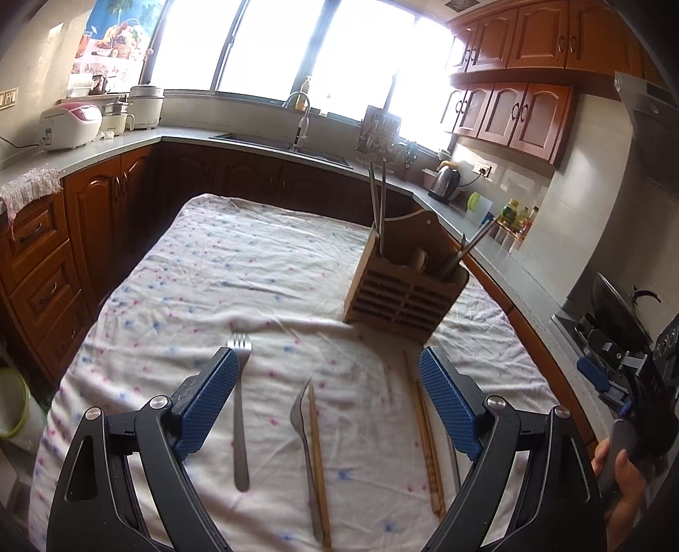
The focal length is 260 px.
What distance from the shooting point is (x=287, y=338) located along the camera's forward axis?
32.4 centimetres

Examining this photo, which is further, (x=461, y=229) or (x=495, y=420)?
(x=461, y=229)

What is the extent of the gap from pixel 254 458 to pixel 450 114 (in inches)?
80.86

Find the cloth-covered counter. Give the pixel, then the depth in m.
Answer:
(204, 272), 0.375 m

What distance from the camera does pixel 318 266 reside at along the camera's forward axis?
48.9cm

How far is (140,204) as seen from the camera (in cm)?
107.1

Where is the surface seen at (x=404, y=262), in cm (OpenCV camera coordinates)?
(11.5, -2.4, 37.9)

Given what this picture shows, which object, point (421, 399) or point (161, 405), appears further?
point (421, 399)

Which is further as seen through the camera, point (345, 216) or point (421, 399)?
point (345, 216)

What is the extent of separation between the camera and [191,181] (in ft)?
3.94

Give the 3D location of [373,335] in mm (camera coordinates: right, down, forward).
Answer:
(69, 83, 376)

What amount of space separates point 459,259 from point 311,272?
0.822 ft

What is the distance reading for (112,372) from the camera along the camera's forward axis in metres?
0.19

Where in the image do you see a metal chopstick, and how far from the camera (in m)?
(454, 463), 0.222 m

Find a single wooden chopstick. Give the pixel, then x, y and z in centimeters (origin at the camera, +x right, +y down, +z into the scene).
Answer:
(318, 467), at (-0.7, 17.5, 19.7)

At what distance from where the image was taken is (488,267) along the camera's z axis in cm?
72.2

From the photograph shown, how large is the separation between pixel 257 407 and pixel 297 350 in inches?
3.69

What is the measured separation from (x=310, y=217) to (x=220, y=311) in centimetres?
38.5

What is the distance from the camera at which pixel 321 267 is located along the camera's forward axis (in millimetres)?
489

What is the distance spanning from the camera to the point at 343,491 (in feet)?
0.59

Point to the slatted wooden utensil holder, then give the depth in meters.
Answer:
(403, 293), 0.346 meters
